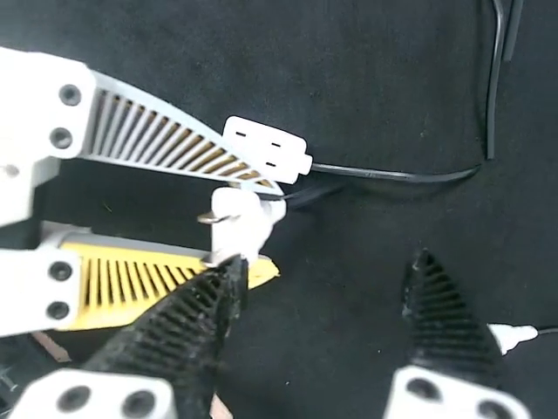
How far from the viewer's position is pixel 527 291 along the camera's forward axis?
0.292 meters

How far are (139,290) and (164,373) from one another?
0.043 metres

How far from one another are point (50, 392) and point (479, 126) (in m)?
0.285

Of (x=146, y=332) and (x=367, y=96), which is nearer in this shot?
(x=146, y=332)

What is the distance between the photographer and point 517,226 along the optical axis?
0.936 ft

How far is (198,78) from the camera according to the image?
24.3 cm

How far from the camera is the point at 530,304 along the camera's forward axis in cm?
29.4

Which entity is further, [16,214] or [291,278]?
[291,278]

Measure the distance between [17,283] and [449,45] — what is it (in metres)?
0.274

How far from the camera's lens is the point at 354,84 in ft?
0.844

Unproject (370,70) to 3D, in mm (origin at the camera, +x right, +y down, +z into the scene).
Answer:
(63, -87, 258)

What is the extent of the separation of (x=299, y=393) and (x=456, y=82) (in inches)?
9.31

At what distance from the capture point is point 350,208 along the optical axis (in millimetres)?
265

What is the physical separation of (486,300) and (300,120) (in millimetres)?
188

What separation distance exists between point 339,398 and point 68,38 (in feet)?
0.949

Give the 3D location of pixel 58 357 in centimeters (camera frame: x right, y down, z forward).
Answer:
(-12.7, 9.1, 23.6)

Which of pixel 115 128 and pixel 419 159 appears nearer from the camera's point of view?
pixel 115 128

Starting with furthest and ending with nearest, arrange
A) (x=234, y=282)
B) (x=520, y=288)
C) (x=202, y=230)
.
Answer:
(x=520, y=288) > (x=202, y=230) > (x=234, y=282)

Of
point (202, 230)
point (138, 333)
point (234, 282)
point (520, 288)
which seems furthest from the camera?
point (520, 288)

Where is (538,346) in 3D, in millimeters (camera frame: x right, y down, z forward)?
(200, 108, 299)

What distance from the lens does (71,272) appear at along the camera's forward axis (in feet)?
0.359

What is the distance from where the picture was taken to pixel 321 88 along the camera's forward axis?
0.254 m

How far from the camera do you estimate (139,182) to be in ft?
0.803
